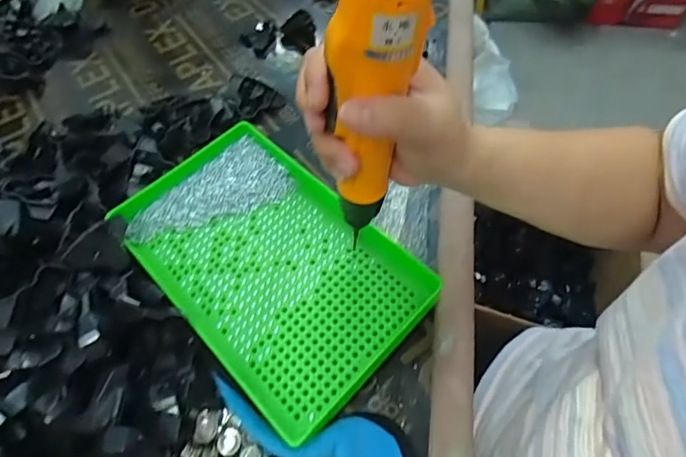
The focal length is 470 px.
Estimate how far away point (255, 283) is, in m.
0.367
